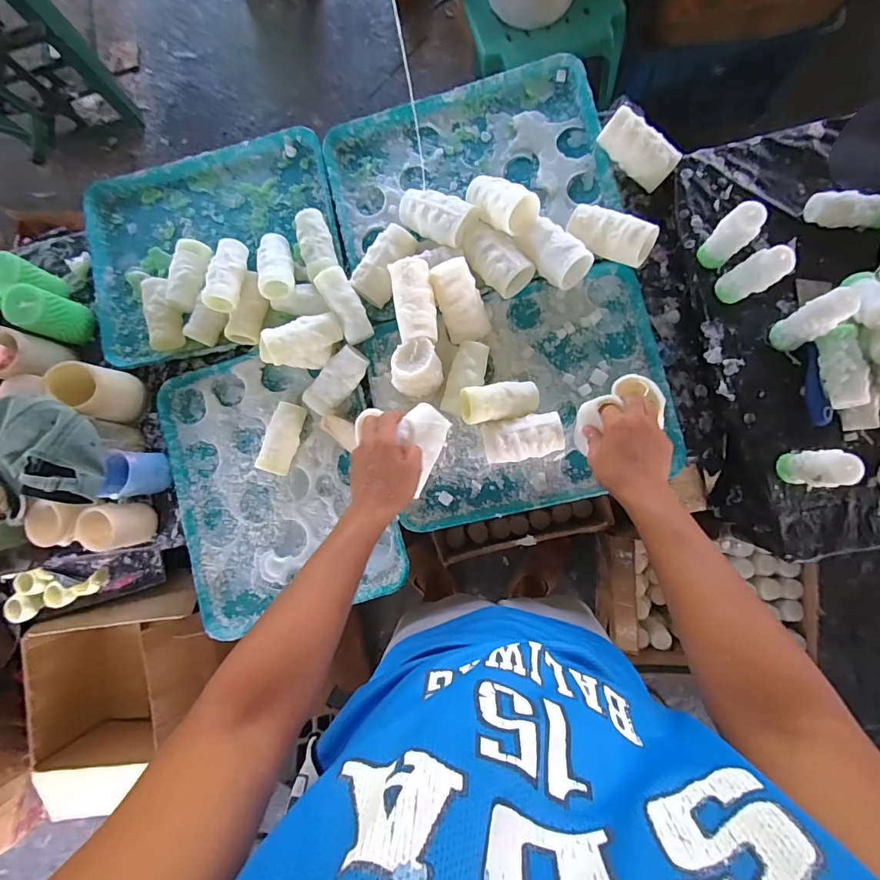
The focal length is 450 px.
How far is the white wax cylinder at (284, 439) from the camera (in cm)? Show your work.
Opposite edges: (293, 403), (270, 474)
Actual size ≈ 11.8 cm
Apparent size = √((293 - 270)² + (474 - 403)²) = 75 px
Distance from the camera = focal length × actual size / apparent size = 450 × 11.8 / 75 = 70.8 cm
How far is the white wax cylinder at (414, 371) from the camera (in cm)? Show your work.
Opposite edges: (416, 337), (416, 398)
Actual size ≈ 9.2 cm
Apparent size = 398 - 337 = 61 px
Distance from the camera = focal length × actual size / apparent size = 450 × 9.2 / 61 = 67.9 cm
